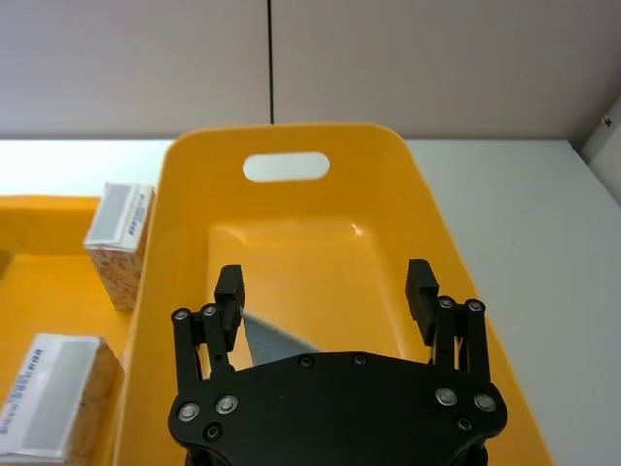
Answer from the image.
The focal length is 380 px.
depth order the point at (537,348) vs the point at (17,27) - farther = the point at (17,27)
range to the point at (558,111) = 52.0 cm
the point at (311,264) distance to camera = 38.0 cm
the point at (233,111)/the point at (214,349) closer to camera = the point at (214,349)
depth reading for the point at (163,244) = 26.7 cm
